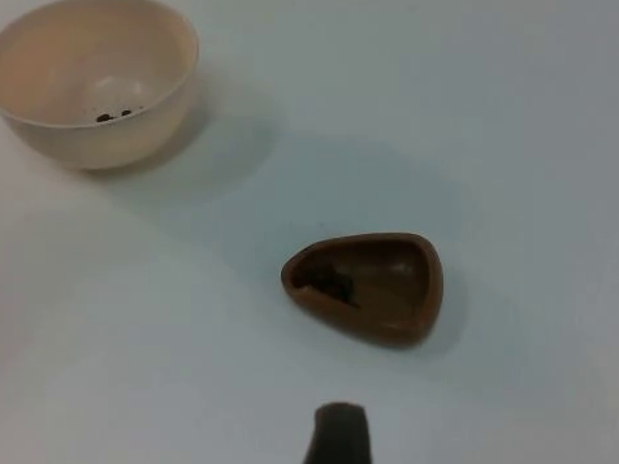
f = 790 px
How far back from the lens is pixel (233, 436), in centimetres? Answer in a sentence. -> In this image, the depth of pixel (233, 436) is roughly 41.9 cm.
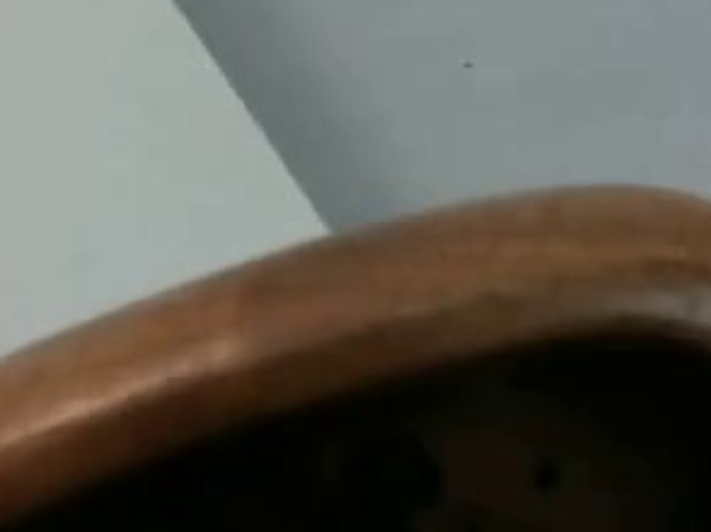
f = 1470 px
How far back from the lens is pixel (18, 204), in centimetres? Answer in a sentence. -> In this image, the depth of pixel (18, 204) is roughly 47.9 cm.
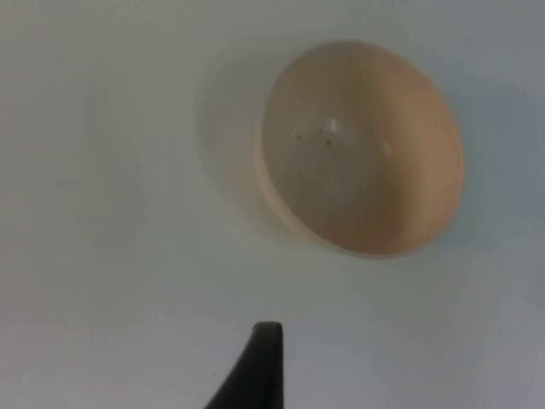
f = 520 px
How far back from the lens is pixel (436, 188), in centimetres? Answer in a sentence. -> In this image, the depth of pixel (436, 188) is roughly 35.4 cm.
